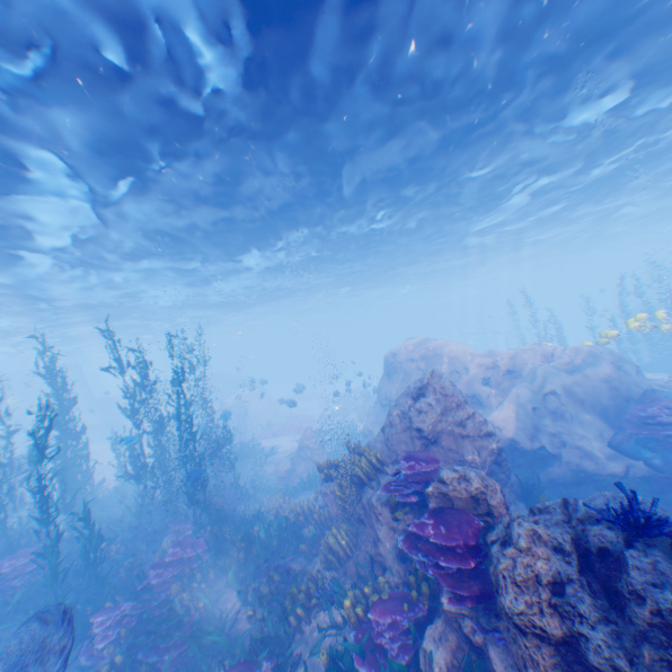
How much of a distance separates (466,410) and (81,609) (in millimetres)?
11144

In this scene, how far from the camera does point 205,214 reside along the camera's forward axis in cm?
1554

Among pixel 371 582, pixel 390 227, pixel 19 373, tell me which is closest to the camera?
pixel 371 582

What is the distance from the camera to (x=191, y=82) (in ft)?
28.1

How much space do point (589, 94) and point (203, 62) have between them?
1260 centimetres

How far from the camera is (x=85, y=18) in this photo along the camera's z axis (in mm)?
6631

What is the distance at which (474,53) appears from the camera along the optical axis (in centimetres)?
952

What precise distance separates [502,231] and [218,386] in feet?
117

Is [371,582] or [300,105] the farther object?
[300,105]

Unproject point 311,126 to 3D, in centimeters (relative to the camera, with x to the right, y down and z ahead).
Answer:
(-76, -646, 1112)

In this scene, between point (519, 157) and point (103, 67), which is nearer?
point (103, 67)

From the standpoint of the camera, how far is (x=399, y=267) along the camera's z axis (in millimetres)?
35011

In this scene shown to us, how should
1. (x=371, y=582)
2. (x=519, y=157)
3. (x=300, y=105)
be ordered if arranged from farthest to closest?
(x=519, y=157) → (x=300, y=105) → (x=371, y=582)

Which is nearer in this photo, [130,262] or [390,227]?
[130,262]

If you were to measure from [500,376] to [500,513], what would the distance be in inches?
477

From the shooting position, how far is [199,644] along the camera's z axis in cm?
712

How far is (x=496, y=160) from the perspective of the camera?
52.8ft

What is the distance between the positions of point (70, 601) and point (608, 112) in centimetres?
2439

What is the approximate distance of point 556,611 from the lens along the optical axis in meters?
3.71

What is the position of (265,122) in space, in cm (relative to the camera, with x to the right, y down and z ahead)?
(-207, -623, 1048)

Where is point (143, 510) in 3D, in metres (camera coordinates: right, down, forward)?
(-7.46, 6.74, 13.85)

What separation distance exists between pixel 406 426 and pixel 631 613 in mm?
6089

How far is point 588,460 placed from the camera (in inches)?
455
